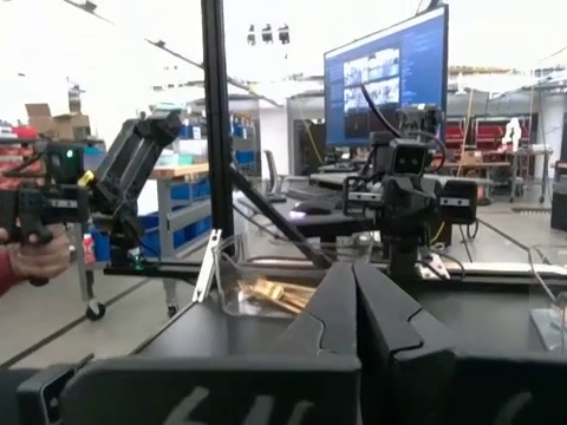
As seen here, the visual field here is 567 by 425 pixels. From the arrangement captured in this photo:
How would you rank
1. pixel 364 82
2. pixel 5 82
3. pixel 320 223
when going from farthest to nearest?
1. pixel 5 82
2. pixel 364 82
3. pixel 320 223

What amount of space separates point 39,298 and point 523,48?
17.274 feet

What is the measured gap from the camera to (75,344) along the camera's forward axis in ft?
6.612

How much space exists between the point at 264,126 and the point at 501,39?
9.543ft

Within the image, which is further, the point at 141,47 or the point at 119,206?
the point at 141,47

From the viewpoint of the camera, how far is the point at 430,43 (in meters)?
1.128

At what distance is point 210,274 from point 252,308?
0.119 metres

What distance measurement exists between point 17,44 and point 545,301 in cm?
436.0

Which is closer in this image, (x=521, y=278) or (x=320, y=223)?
(x=521, y=278)

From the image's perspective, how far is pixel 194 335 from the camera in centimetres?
56.0

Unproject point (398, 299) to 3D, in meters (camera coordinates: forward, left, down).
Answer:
(0.078, -0.024, 0.018)

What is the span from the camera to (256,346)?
1.707ft

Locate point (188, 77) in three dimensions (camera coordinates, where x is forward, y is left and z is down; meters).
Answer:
(4.409, 1.068, -1.528)

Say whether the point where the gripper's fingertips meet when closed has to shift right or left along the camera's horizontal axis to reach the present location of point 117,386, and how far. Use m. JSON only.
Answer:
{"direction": "left", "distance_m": 0.033}

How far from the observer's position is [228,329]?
0.577m

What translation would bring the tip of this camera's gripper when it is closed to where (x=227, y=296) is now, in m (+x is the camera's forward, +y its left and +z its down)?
(0.543, 0.111, 0.123)

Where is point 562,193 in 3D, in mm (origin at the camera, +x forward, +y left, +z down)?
(3907, -2997, -209)

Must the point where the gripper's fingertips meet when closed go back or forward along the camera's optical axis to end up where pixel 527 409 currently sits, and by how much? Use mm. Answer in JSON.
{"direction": "back", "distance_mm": 74}

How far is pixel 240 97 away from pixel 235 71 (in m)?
0.293

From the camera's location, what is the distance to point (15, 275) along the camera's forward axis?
1.899 ft

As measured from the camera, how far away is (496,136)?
14.877 feet

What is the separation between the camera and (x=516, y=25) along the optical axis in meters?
4.154

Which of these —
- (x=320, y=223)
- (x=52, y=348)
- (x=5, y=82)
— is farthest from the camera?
(x=5, y=82)

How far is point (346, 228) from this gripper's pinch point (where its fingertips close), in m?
0.912

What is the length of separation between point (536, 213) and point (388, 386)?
17.429 feet

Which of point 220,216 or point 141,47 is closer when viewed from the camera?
point 220,216

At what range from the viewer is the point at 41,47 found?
3628 millimetres
